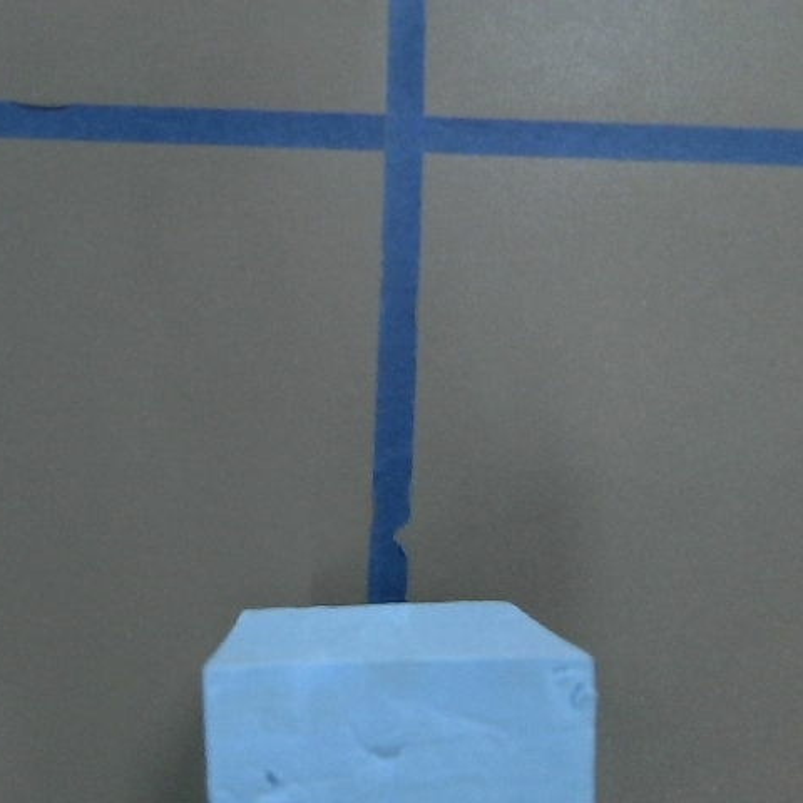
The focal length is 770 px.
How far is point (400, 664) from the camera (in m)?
0.126
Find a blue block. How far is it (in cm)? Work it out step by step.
Location: (442, 701)
Edge pixels: (204, 702), (594, 702)
Apparent size = 594 - 204 = 390 px
Real size ≈ 6.3 cm
Distance = focal length × real size / apparent size = 770 × 6.3 / 390 = 12.4 cm
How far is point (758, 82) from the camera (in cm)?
20.3
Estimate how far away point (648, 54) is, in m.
0.204
